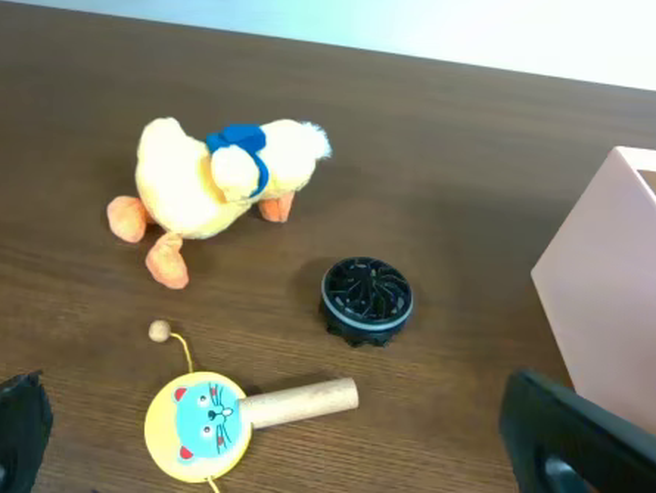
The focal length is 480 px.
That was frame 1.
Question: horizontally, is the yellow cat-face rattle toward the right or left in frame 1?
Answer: left

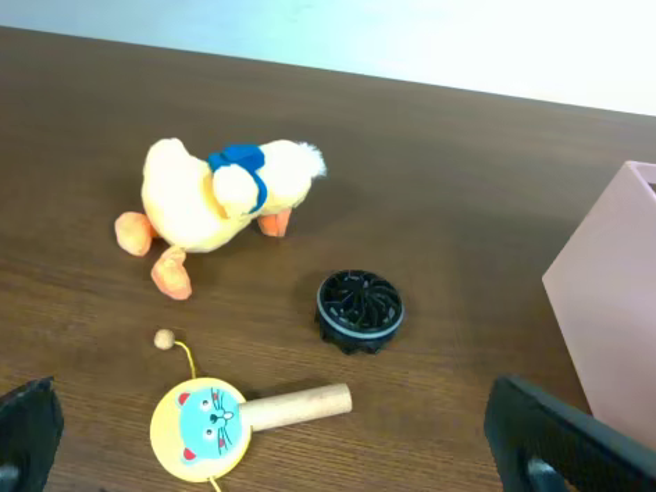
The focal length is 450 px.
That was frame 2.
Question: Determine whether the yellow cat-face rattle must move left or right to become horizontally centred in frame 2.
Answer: right

